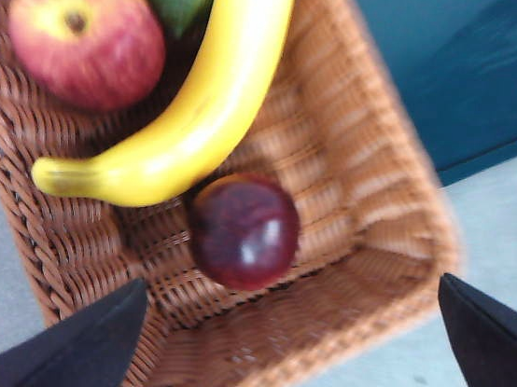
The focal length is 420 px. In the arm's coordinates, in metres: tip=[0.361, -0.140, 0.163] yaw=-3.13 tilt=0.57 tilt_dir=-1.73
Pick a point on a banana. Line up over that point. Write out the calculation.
Banana: pixel (199, 102)
Spot straight below the gripper: (277, 282)
Offset right in the image ≈ -0.040 m
Offset up in the image ≈ 0.091 m
Image right, in the arm's axes = (cos(yaw), sin(yaw)) = (cos(-3.13), sin(-3.13)) = (-1.000, -0.012)
Image up, in the arm's axes = (-sin(yaw), cos(yaw)) = (0.012, -1.000)
Move = offset right · image right + offset up · image up = -0.040 · (-1.000, -0.012) + 0.091 · (0.012, -1.000) = (0.041, -0.091) m
New position = tip + move = (0.361, -0.140) + (0.041, -0.091) = (0.402, -0.231) m
Length of the move = √(0.041² + (-0.091)²) = 0.100 m
Lined up already (within 0.02 m)? 0.100 ≥ 0.02, so no
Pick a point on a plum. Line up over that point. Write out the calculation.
Plum: pixel (243, 230)
Spot straight below the gripper: (277, 282)
Offset right in the image ≈ -0.017 m
Offset up in the image ≈ 0.023 m
Image right, in the arm's axes = (cos(yaw), sin(yaw)) = (cos(-3.13), sin(-3.13)) = (-1.000, -0.012)
Image up, in the arm's axes = (-sin(yaw), cos(yaw)) = (0.012, -1.000)
Move = offset right · image right + offset up · image up = -0.017 · (-1.000, -0.012) + 0.023 · (0.012, -1.000) = (0.017, -0.023) m
New position = tip + move = (0.361, -0.140) + (0.017, -0.023) = (0.378, -0.163) m
Length of the move = √(0.017² + (-0.023)²) = 0.029 m
Lined up already (within 0.02 m)? 0.029 ≥ 0.02, so no
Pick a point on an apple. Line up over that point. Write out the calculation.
Apple: pixel (85, 35)
Spot straight below the gripper: (277, 282)
Offset right in the image ≈ -0.089 m
Offset up in the image ≈ 0.111 m
Image right, in the arm's axes = (cos(yaw), sin(yaw)) = (cos(-3.13), sin(-3.13)) = (-1.000, -0.012)
Image up, in the arm's axes = (-sin(yaw), cos(yaw)) = (0.012, -1.000)
Move = offset right · image right + offset up · image up = -0.089 · (-1.000, -0.012) + 0.111 · (0.012, -1.000) = (0.090, -0.110) m
New position = tip + move = (0.361, -0.140) + (0.090, -0.110) = (0.451, -0.250) m
Length of the move = √(0.090² + (-0.110)²) = 0.142 m
Lined up already (within 0.02 m)? 0.142 ≥ 0.02, so no
